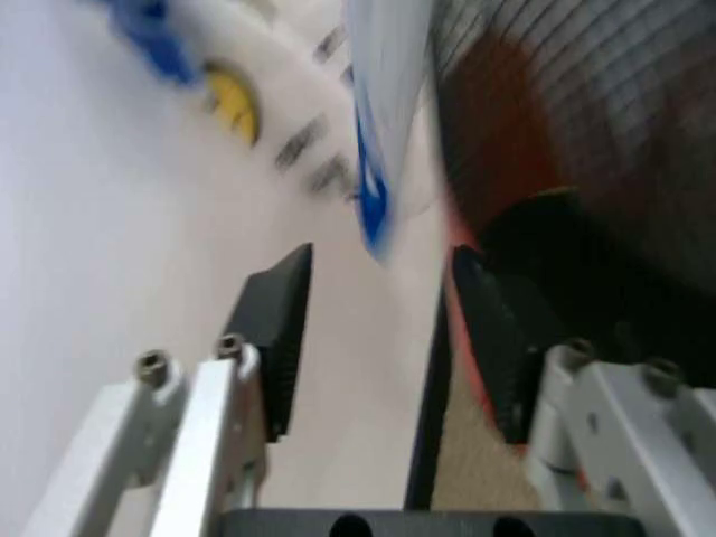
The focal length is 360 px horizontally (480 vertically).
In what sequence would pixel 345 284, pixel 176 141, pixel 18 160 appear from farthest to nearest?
1. pixel 345 284
2. pixel 176 141
3. pixel 18 160

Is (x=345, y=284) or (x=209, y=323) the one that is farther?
(x=345, y=284)

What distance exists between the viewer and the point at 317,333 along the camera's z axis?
411 millimetres

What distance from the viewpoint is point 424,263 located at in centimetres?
52.7

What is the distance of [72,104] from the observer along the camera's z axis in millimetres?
282

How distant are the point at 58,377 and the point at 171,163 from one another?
155 millimetres

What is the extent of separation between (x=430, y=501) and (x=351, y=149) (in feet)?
1.22

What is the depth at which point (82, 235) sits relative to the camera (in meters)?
0.28

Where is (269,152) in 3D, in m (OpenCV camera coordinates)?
(-0.085, -0.088, 0.356)

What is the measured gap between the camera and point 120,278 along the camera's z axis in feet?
0.97

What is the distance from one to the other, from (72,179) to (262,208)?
6.19 inches

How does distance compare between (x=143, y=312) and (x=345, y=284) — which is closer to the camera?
(x=143, y=312)

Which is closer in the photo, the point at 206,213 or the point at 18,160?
the point at 18,160

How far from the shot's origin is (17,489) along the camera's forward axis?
254 mm

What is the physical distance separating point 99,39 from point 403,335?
0.40 metres

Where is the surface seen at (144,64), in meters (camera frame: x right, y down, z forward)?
(-0.185, -0.137, 0.315)

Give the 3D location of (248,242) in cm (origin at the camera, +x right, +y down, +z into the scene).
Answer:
(-10.8, -2.3, 36.6)

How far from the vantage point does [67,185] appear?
0.913 feet

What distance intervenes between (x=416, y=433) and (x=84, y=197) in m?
0.43

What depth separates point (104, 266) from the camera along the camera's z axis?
291 millimetres

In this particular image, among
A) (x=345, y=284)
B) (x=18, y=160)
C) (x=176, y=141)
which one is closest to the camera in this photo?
(x=18, y=160)

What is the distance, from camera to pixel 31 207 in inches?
10.42

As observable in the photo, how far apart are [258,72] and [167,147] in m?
0.10
